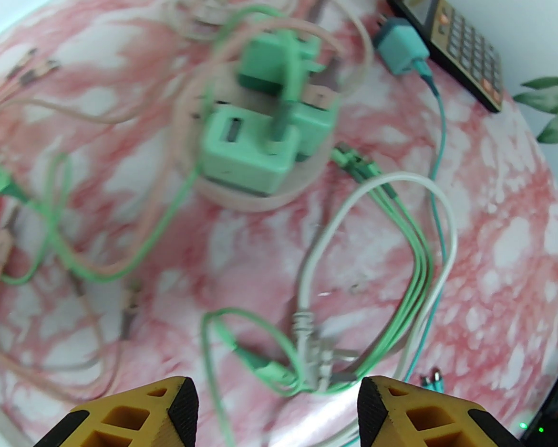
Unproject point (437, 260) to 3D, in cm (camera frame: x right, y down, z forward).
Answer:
(12.5, 2.9, 23.0)

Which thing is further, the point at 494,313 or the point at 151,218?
the point at 494,313

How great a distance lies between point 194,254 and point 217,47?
164mm

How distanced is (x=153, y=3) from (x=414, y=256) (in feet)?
1.04

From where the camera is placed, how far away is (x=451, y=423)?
57 millimetres

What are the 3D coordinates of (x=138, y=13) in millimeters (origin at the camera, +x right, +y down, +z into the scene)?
(-126, -192, 220)

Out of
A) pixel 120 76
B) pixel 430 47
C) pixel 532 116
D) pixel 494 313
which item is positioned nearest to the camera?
pixel 120 76

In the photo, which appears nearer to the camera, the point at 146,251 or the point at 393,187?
the point at 146,251

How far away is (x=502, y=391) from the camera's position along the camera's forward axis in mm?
224

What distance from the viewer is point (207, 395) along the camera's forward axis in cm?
17.4

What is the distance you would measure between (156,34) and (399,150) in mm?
224

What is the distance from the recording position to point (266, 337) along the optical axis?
19.0 centimetres

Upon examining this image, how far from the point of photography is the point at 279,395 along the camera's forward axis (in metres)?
0.18

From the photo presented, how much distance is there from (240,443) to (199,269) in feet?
0.39

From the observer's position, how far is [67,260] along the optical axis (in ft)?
0.56

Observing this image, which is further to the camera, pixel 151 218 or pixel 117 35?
pixel 117 35

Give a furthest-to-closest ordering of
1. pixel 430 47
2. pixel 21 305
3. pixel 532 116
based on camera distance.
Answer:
pixel 532 116 → pixel 430 47 → pixel 21 305

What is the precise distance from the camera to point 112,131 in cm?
19.5

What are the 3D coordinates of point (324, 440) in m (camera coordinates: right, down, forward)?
(0.032, 0.149, 0.183)

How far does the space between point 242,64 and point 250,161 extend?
0.249 feet

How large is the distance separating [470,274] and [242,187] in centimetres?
20.6

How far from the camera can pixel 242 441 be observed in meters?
0.17

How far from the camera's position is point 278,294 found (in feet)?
0.65
